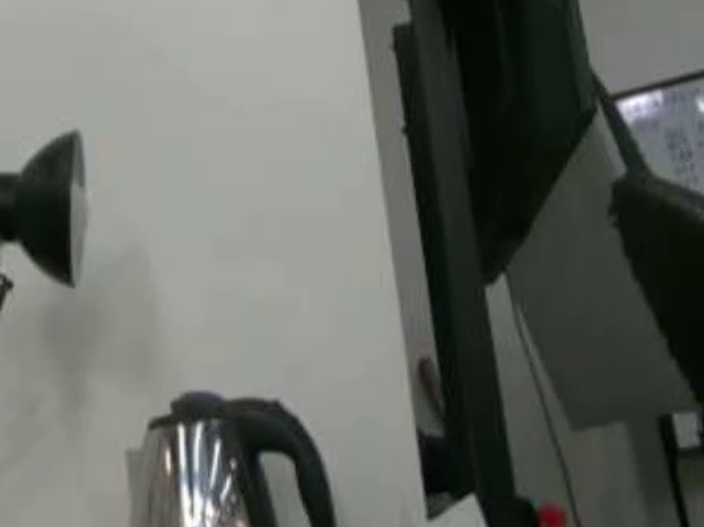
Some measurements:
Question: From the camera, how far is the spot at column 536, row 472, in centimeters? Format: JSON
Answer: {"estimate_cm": 275.2}

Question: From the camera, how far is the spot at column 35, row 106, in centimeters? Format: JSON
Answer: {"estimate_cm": 91.6}

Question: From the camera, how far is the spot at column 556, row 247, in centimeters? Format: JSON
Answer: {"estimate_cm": 200.4}

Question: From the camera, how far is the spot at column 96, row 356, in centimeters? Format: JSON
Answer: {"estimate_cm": 90.2}

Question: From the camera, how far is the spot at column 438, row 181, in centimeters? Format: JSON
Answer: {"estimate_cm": 101.5}

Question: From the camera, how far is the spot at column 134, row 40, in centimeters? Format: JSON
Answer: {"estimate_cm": 91.4}

